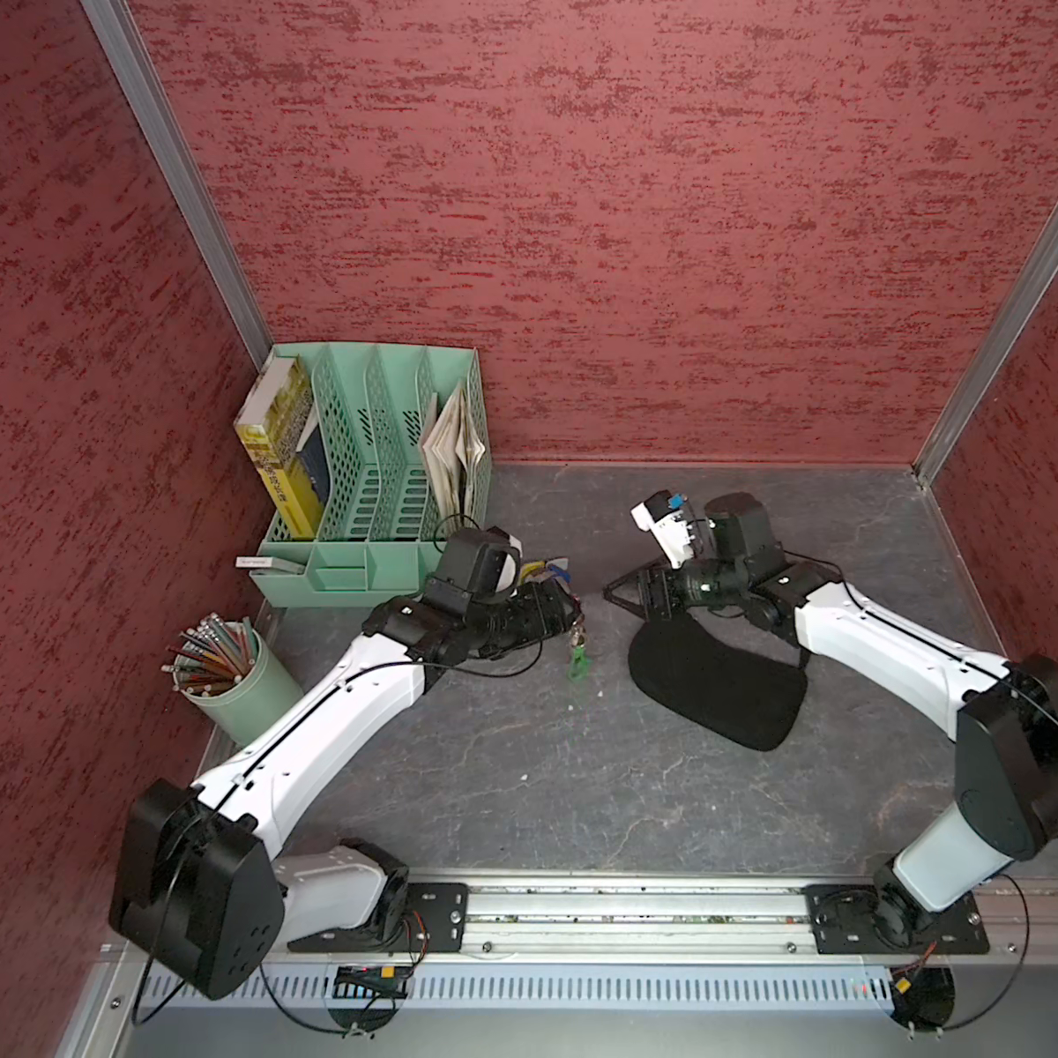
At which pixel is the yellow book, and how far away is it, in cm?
(272, 419), 92.9 cm
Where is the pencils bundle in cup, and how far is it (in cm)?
(209, 655), 82.5 cm
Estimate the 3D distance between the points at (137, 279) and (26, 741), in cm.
53.7
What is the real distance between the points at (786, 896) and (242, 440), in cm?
95.2
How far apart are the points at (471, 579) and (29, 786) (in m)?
0.489
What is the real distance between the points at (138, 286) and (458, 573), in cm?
57.2
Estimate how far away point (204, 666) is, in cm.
82.2
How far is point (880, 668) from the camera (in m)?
0.552
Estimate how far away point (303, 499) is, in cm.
102.8
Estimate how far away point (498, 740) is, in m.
0.898
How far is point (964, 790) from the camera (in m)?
0.491
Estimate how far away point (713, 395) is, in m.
1.141
